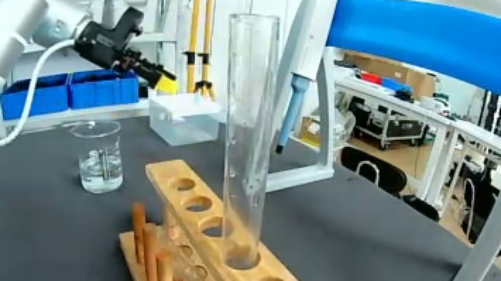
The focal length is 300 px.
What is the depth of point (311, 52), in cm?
27.8
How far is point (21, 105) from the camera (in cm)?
138.1
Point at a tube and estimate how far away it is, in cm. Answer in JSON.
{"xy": [254, 34], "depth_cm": 10.3}
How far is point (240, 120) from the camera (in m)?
0.121
